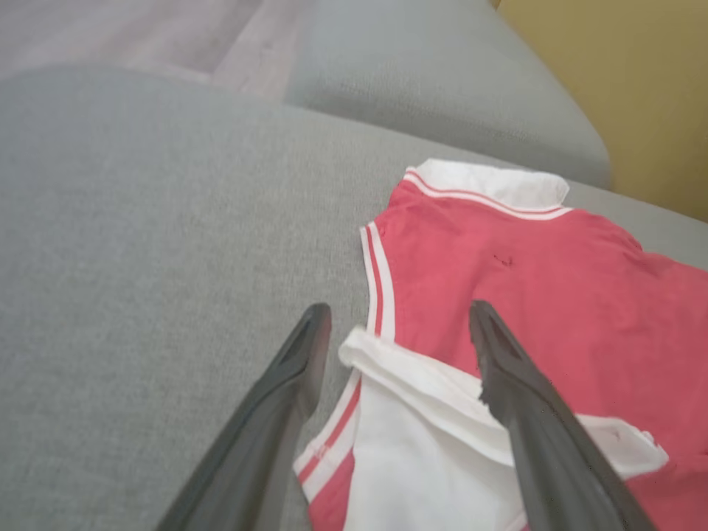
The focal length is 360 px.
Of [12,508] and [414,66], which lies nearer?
[12,508]

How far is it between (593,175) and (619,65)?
28.3cm

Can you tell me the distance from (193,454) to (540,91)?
29.27 inches

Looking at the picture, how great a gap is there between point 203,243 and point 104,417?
9.7cm

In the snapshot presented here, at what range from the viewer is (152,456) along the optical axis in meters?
0.140

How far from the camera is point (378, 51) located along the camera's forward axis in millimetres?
550

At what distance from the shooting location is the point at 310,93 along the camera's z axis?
0.530m

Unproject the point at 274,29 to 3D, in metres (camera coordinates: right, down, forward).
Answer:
(-0.307, -0.925, 1.476)

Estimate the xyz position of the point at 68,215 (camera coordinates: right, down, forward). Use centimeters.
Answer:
(-15.3, -2.6, 20.8)

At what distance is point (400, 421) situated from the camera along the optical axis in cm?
15.2

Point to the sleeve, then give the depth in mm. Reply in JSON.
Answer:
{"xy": [427, 413], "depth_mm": 148}

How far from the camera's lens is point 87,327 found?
16.8cm

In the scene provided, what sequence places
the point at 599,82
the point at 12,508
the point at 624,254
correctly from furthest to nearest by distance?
the point at 599,82
the point at 624,254
the point at 12,508

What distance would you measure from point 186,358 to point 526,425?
0.484 ft

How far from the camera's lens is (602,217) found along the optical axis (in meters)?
0.273

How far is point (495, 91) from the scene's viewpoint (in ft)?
1.854

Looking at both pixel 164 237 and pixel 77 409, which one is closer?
pixel 77 409

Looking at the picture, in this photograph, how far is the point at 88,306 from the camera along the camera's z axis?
17.5 cm
